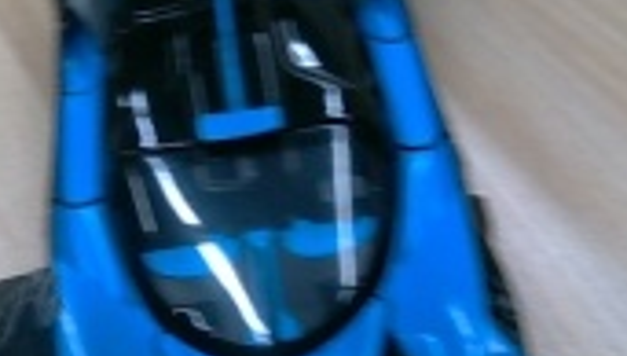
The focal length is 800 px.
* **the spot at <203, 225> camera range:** 118 mm
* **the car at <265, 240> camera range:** 116 mm
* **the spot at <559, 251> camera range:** 140 mm
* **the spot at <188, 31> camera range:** 137 mm
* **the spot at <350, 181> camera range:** 121 mm
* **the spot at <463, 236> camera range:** 117 mm
